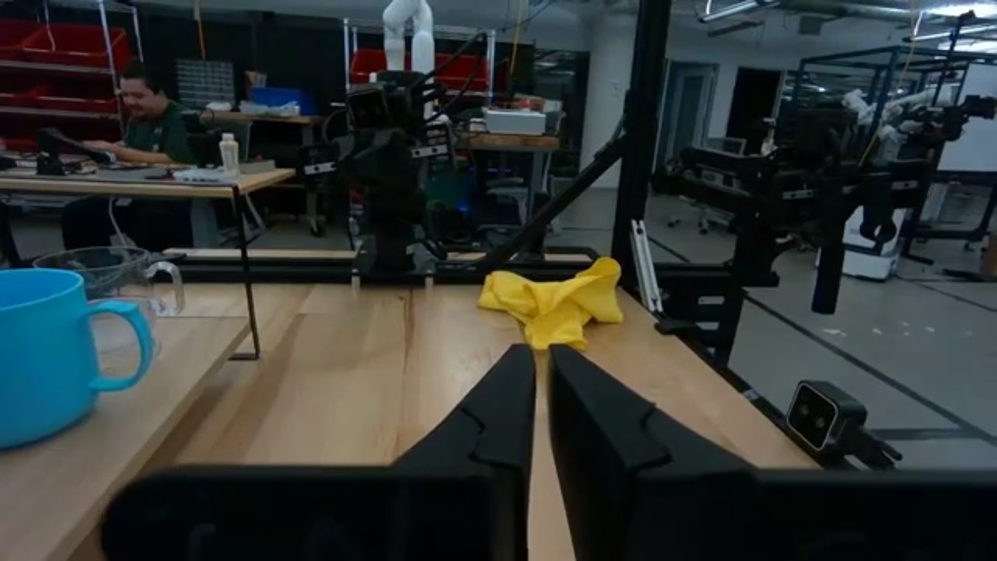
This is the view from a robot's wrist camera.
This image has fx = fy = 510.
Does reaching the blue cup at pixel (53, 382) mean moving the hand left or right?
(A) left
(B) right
A
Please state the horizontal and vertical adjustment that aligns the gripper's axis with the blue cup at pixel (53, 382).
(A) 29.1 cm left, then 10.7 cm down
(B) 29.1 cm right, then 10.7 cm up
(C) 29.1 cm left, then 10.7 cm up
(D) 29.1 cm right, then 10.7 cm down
A
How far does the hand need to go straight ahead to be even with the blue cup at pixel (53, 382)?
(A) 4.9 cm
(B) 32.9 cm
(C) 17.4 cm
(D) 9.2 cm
C
